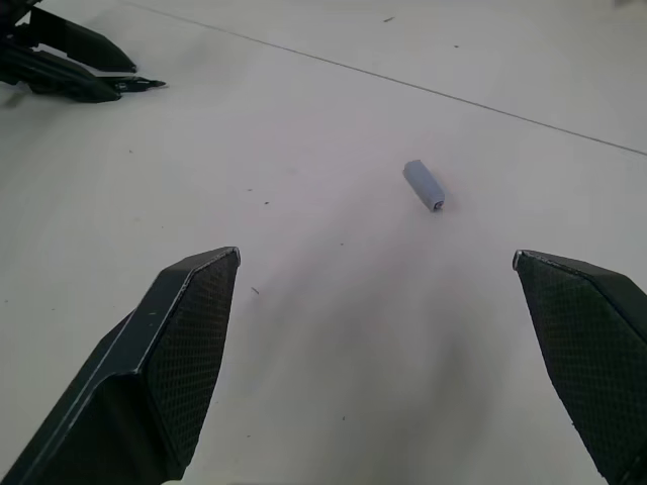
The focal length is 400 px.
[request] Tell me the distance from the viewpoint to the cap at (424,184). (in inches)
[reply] 8.3 in.
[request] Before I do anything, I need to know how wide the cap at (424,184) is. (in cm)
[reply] 1.3 cm.
